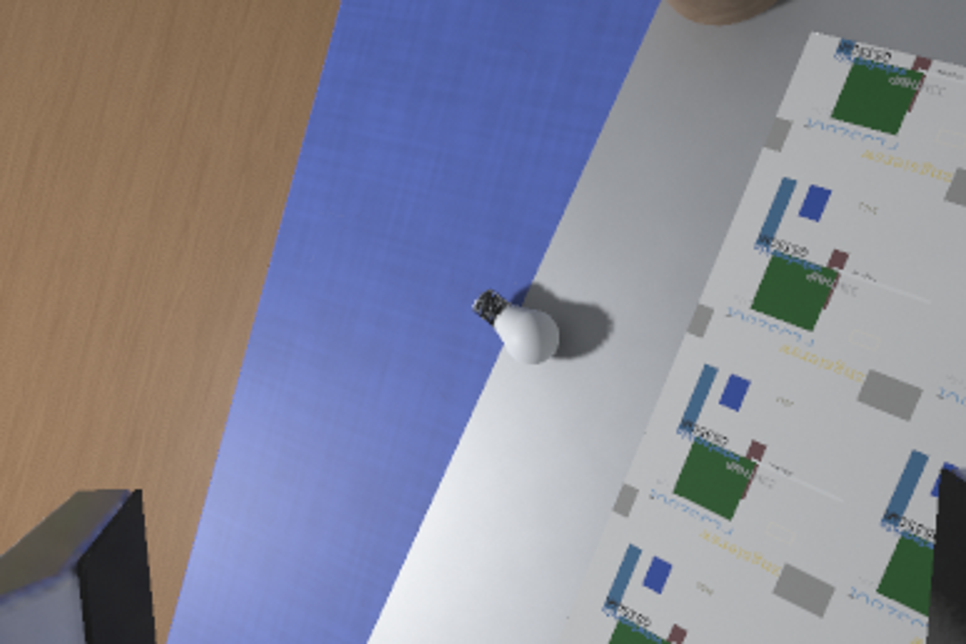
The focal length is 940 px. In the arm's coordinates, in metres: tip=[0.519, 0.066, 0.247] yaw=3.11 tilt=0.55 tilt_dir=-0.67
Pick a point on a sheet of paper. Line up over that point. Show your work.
Sheet of paper: pixel (839, 410)
Where the gripper would land: (804, 449)
Gap right in the picture: about 0.015 m
Gap up in the picture: about 0.015 m
Picture right, in the arm's axes = (cos(yaw), sin(yaw)) = (cos(3.11), sin(3.11)) = (-1.000, 0.032)
Picture up, in the arm's axes = (-sin(yaw), cos(yaw)) = (-0.032, -1.000)
Move = gap right * picture right + gap up * picture up = 0.015 * (-1.000, 0.032) + 0.015 * (-0.032, -1.000) = (-0.015, -0.015) m
Target = tip + move = (0.519, 0.066) + (-0.015, -0.015) = (0.504, 0.051) m
Length of the move = sqrt((-0.015)^2 + (-0.015)^2) = 0.021 m
Lined up already (within 0.02 m)? 0.021 >= 0.02, so no
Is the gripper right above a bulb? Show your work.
Bulb: pixel (520, 328)
Where the gripper would land: (804, 449)
Gap right in the picture: about -0.110 m
Gap up in the picture: about 0.054 m
Picture right, in the arm's axes = (cos(yaw), sin(yaw)) = (cos(3.11), sin(3.11)) = (-1.000, 0.032)
Picture up, in the arm's axes = (-sin(yaw), cos(yaw)) = (-0.032, -1.000)
Move = gap right * picture right + gap up * picture up = -0.110 * (-1.000, 0.032) + 0.054 * (-0.032, -1.000) = (0.108, -0.058) m
Target = tip + move = (0.519, 0.066) + (0.108, -0.058) = (0.627, 0.008) m
Length of the move = sqrt(0.108^2 + (-0.058)^2) = 0.123 m
Lined up (within 0.02 m)? 0.123 >= 0.02, so no
